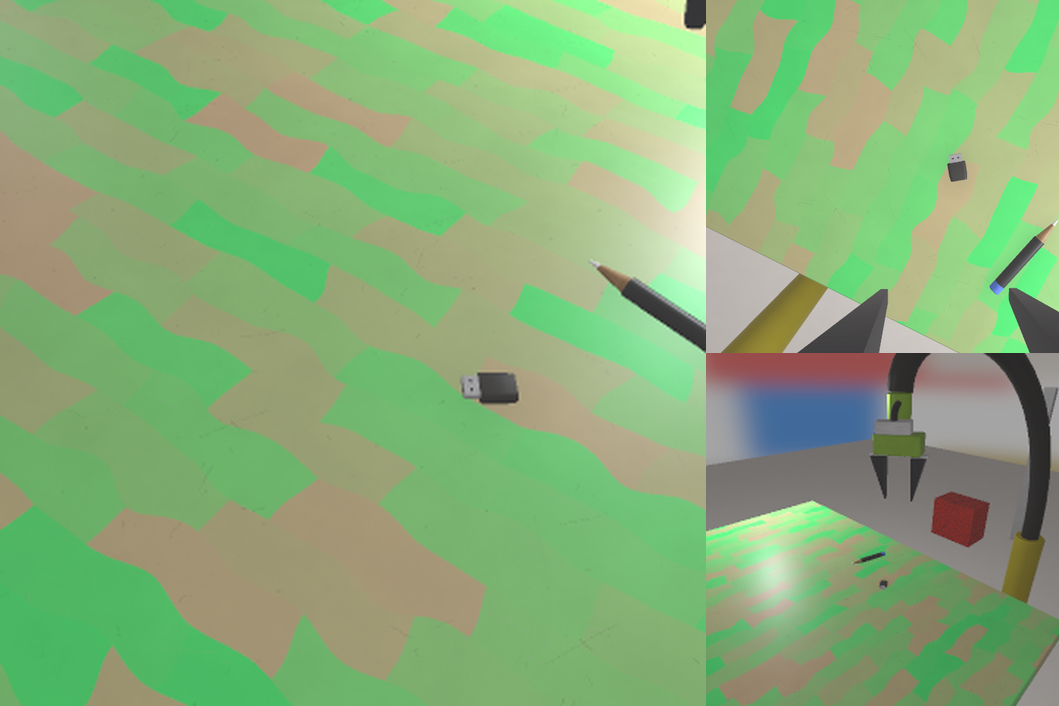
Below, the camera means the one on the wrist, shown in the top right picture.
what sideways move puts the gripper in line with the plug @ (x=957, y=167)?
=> right by 0.023 m
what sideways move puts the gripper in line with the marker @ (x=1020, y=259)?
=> right by 0.095 m
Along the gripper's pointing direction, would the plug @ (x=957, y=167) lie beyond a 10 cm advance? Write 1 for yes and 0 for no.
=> 1
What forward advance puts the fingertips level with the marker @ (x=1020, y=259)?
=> 0.205 m
